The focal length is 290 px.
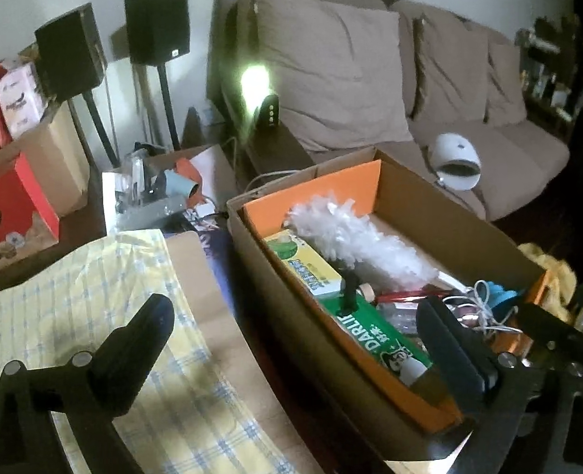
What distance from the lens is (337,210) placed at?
1.160 feet

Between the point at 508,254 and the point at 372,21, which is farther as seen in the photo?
the point at 372,21

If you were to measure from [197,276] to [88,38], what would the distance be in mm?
645

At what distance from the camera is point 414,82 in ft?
3.280

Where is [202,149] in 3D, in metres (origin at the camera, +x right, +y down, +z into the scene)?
(-0.250, -0.242, 0.764)

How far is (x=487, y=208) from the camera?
78.9 centimetres

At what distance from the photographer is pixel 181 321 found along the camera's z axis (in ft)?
0.957

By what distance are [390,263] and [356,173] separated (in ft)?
0.516

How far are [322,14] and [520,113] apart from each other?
4.627 feet

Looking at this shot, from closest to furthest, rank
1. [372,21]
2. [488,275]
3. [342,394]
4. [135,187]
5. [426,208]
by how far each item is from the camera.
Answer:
1. [342,394]
2. [488,275]
3. [426,208]
4. [135,187]
5. [372,21]

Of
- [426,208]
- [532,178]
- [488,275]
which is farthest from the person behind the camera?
[532,178]

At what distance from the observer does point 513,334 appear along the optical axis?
194mm

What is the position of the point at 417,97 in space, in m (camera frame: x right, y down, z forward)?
(0.530, -0.574, 1.031)

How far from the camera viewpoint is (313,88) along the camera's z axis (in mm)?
757

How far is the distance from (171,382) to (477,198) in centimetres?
93.6

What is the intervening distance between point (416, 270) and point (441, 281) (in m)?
0.049

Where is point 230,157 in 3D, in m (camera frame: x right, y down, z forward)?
(-0.172, -0.222, 0.788)

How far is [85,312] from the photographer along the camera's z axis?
28.4cm

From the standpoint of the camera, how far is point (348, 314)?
27.1 cm

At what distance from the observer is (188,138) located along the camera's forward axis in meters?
1.041

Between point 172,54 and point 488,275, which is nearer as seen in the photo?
point 488,275

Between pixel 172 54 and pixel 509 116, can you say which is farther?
pixel 509 116

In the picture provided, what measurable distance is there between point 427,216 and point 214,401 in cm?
36.4
